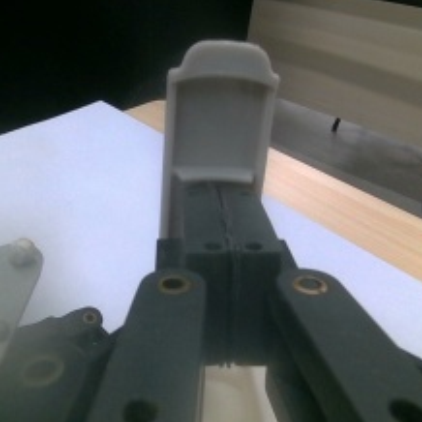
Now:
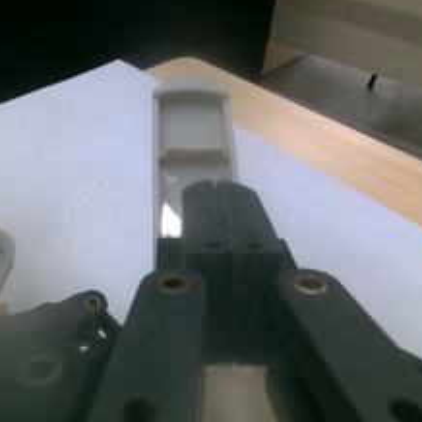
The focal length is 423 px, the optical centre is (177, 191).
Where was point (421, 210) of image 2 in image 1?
[378, 243]
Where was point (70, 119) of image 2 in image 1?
[56, 155]
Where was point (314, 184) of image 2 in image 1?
[284, 219]
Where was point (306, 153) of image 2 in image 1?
[276, 191]
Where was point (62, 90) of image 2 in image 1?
[48, 127]
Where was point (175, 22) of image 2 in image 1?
[151, 65]
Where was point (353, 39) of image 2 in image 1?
[317, 86]
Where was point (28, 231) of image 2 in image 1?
hidden
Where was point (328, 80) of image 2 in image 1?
[295, 122]
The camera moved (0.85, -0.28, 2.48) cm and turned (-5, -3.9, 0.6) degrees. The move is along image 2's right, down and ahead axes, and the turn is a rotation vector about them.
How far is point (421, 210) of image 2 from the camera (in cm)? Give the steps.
In image 1: (378, 243)
Lens distortion: small
With the camera's turn undone = (378, 243) rotated by (5, 3.9, -0.6) degrees = (413, 205)
Disparity in x = 413 - 421 = -8 px, too small to triangulate
Depth: about 32.0 cm
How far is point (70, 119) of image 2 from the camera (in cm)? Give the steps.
In image 1: (56, 155)
Lens distortion: small
With the camera's turn undone = (56, 155) rotated by (5, 3.9, -0.6) degrees = (85, 119)
Disparity in x = 85 - 70 = 15 px
Pixels from centre = 85 - 177 = -92 px
Depth = (focal length * move right - pixels from centre * move ahead) / disparity = (423 * 0.85 - (-92) * 2.48) / 15 = (359.55 - (-228.16)) / 15 = 587.71 / 15 = 39.2 cm
